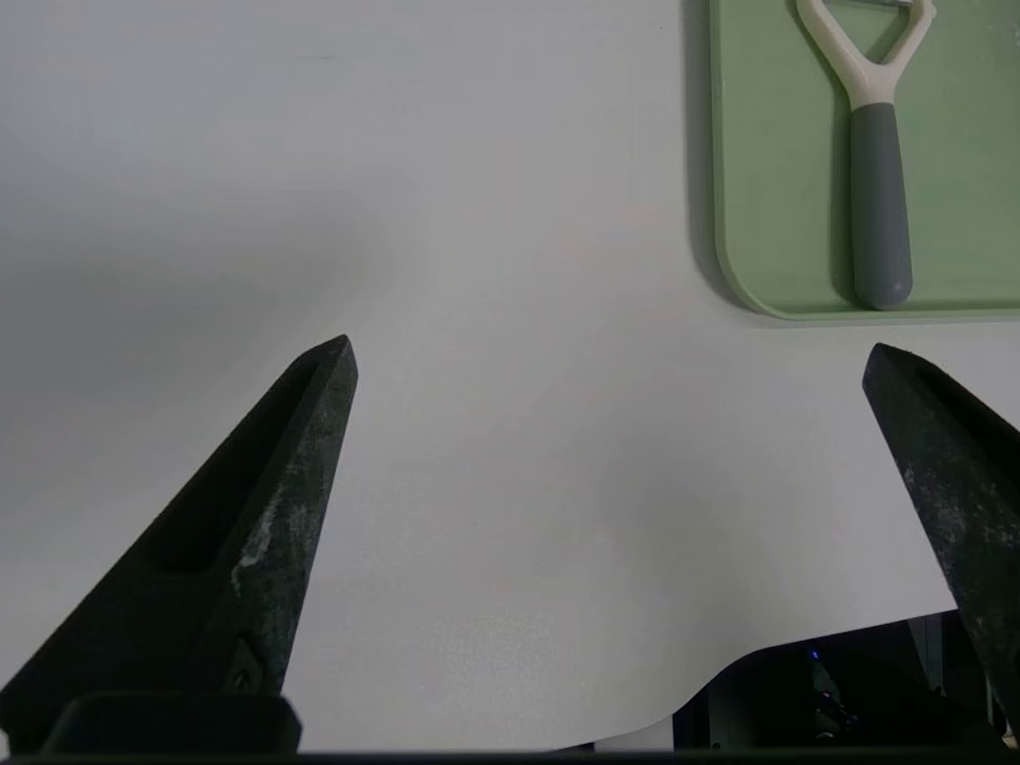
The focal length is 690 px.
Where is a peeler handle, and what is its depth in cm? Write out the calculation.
Position in the image: (881, 248)
Endpoints: (873, 103), (884, 308)
Size in the image = sqrt((884 - 873)^2 + (308 - 103)^2) = 205 px
Physical size ≈ 8.5 cm
Depth = focal length * physical size / size in the image = 690 * 8.5 / 205 = 28.6 cm
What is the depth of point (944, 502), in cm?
9.9
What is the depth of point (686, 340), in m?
0.28
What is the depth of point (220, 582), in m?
0.07
